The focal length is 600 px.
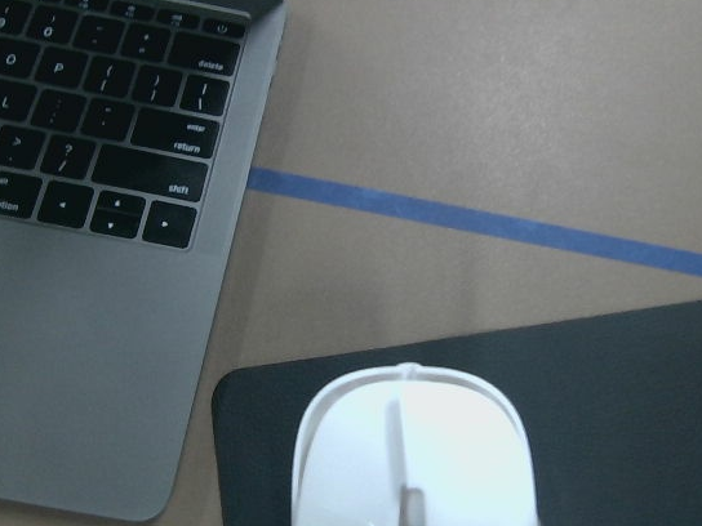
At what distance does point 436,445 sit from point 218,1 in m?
0.20

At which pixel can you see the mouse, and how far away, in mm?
[417, 477], 166 mm

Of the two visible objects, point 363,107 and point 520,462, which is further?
point 363,107

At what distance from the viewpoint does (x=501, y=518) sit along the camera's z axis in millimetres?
168

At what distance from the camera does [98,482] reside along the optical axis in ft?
0.65

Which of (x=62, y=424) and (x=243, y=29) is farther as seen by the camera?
(x=243, y=29)

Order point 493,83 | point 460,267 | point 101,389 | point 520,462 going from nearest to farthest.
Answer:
1. point 520,462
2. point 101,389
3. point 460,267
4. point 493,83

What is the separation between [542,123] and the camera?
25.6 centimetres

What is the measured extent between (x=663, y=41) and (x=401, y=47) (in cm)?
12.2

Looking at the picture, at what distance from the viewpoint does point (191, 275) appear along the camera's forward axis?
8.65 inches

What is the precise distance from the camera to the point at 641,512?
0.700 feet

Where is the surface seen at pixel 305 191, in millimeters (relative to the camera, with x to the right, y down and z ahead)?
(-18, -29, 241)

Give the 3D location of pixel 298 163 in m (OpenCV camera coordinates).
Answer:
(-0.021, -0.041, 0.244)

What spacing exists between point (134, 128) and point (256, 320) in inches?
3.47

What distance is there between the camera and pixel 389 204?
0.24 metres

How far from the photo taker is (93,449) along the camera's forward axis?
0.20m

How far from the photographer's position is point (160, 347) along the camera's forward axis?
21.2 centimetres

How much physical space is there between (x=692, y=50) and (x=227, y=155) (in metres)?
0.22
